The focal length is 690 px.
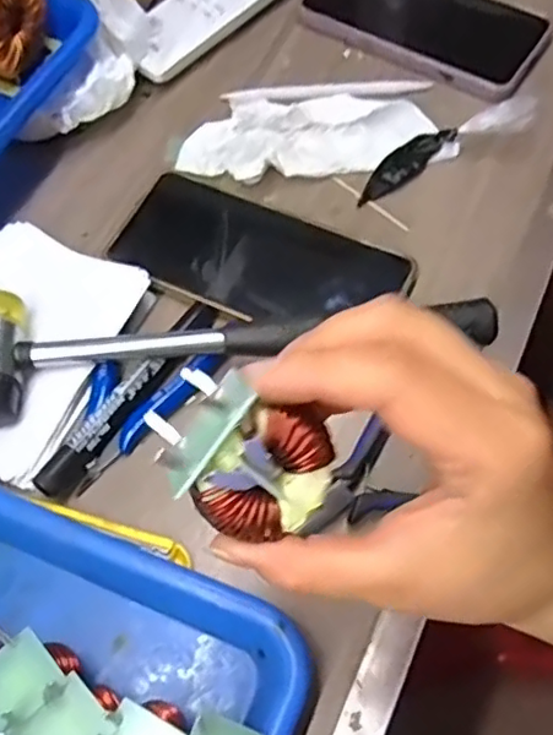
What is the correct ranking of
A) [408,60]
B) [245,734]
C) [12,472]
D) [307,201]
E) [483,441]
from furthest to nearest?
[408,60] > [307,201] > [12,472] > [245,734] > [483,441]

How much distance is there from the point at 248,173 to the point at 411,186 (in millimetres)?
97

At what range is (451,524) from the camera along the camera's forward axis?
0.187 meters

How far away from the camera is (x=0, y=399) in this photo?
0.333 m

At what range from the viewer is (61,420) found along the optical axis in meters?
0.349

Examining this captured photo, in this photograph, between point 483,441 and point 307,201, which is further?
point 307,201

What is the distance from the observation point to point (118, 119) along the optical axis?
0.464m

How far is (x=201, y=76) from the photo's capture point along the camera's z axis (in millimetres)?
487

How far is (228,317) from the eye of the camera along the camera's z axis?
388 millimetres

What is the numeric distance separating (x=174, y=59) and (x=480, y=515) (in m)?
0.389

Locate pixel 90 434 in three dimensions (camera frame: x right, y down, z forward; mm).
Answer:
(-92, 33, 333)

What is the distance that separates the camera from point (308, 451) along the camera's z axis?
7.68 inches

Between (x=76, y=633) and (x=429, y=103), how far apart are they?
394 millimetres

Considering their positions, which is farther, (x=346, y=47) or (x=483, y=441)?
(x=346, y=47)

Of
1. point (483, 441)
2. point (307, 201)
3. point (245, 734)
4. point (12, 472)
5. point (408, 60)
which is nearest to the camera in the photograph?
point (483, 441)

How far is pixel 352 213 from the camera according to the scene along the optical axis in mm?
424

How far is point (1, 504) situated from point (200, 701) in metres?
0.128

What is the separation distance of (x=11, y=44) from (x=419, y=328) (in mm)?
339

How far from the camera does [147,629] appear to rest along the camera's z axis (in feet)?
0.990

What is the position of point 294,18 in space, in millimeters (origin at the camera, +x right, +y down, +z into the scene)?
(11, -236, 505)

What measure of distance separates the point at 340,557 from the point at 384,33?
41.7 cm

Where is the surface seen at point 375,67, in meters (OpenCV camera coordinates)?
(0.065, -0.199, 0.497)

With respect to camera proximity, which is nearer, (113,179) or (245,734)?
(245,734)
